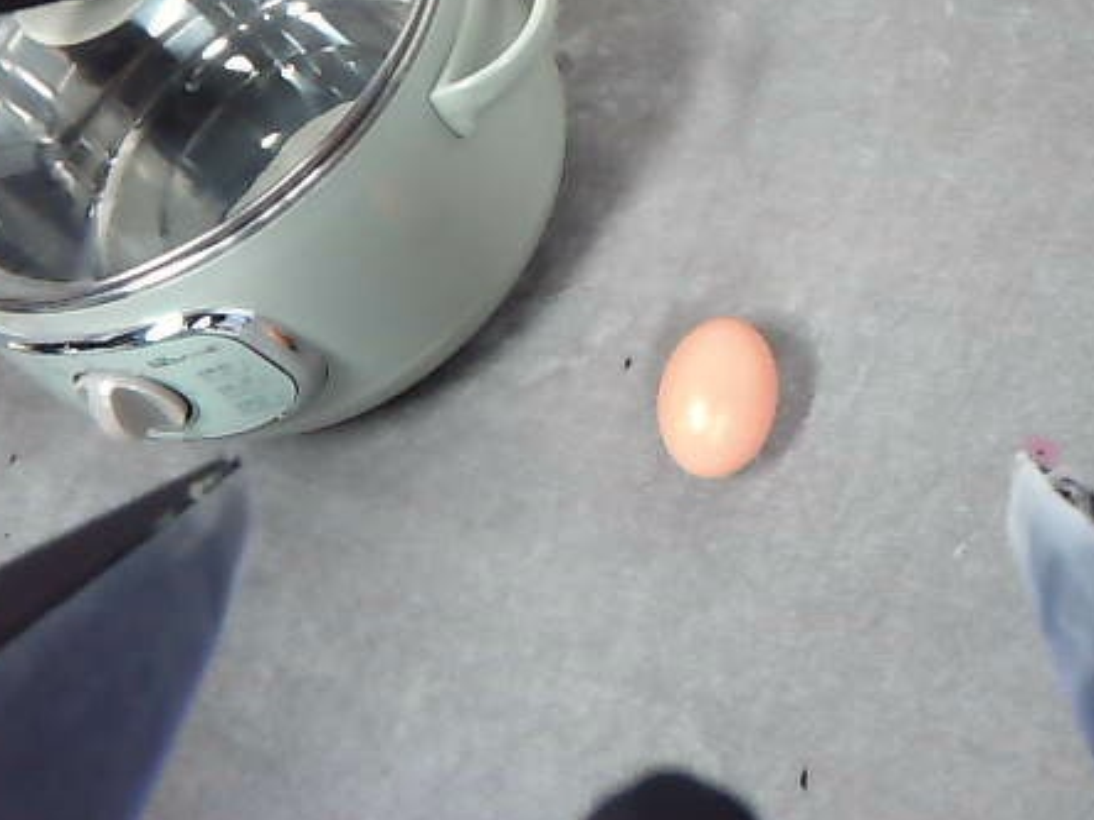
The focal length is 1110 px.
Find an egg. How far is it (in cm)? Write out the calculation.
Location: (722, 376)
Edges: (702, 474), (733, 319)
Apparent size = sqrt((733 - 702)^2 + (474 - 319)^2) = 158 px
Physical size ≈ 5.7 cm
Distance from the camera = focal length * physical size / apparent size = 1110 * 5.7 / 158 = 40.0 cm
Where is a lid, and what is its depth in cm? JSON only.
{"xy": [75, 151], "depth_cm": 47.4}
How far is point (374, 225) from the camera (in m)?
0.375
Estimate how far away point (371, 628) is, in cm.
41.8
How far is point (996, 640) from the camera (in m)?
0.351
